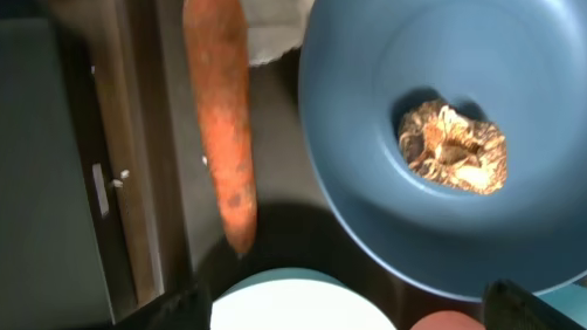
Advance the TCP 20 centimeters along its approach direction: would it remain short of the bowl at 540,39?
No
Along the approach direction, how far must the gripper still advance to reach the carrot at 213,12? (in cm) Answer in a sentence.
The forward offset of the carrot at 213,12 from the gripper's fingertips along the gripper's pointing direction is 11.0 centimeters.
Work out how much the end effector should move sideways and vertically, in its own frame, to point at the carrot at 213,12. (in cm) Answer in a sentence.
To line the gripper up with the carrot at 213,12 in its own frame, it should move 6.0 centimeters left and 5.9 centimeters up.
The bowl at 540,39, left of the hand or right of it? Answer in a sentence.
The bowl at 540,39 is positioned to the gripper's right.
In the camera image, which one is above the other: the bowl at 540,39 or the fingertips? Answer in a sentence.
The bowl at 540,39 appears above the fingertips in the camera image.
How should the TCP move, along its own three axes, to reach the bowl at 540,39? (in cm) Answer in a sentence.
The hand-frame displacement from the fingertips to the bowl at 540,39 is 11.5 centimeters right, 4.0 centimeters up and 16.6 centimeters forward.
